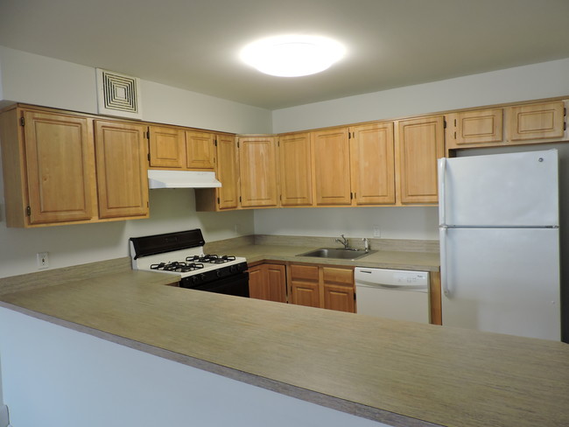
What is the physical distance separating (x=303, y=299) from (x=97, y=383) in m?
2.09

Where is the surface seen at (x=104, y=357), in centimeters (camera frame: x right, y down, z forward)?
(-91, 73, 197)

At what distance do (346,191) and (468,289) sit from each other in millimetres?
1420

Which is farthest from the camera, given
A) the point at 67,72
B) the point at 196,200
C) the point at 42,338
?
the point at 196,200

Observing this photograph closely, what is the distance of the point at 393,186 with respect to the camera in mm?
3535

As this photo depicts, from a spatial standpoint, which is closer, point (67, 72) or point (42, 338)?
point (42, 338)

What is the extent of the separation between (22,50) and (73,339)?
1.84 m

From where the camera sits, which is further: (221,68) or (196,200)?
(196,200)

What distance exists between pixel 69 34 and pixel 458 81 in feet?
10.1

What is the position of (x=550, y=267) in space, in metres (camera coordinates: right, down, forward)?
(1.79, 0.36, 2.62)

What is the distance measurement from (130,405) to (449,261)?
7.59 ft

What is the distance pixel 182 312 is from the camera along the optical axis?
2.03 m

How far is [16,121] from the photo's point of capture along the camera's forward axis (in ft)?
7.96

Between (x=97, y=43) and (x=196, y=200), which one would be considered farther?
(x=196, y=200)

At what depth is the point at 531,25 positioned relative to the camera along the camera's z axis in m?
2.36

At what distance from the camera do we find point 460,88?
11.5 feet

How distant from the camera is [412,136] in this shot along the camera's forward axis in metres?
3.42

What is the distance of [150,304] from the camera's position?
2.21 m

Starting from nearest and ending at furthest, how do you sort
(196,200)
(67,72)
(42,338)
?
(42,338) → (67,72) → (196,200)

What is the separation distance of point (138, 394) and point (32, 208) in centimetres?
142

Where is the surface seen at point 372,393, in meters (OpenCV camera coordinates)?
(0.26, 0.53, 1.14)

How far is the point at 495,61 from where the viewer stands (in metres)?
3.06

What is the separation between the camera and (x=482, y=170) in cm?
278
